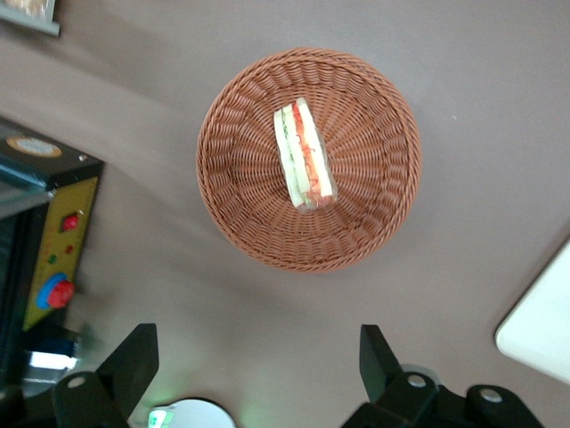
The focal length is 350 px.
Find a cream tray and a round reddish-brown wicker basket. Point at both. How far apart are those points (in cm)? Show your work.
Cream tray: pixel (543, 321), depth: about 54.4 cm
Round reddish-brown wicker basket: pixel (232, 205), depth: about 50.4 cm
Offset in the image plane: about 52.0 cm
Depth offset = 54.4 - 50.4 = 4.0 cm
Distance = sqrt(offset in the image plane^2 + depth offset^2) = sqrt(52.0^2 + 4.0^2) = 52.2 cm
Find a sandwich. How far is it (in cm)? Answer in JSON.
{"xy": [305, 157], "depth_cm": 40.5}
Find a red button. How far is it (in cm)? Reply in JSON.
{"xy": [70, 223], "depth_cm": 49.6}
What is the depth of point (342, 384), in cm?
61.7
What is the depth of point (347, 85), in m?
0.443
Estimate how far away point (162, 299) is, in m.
0.593
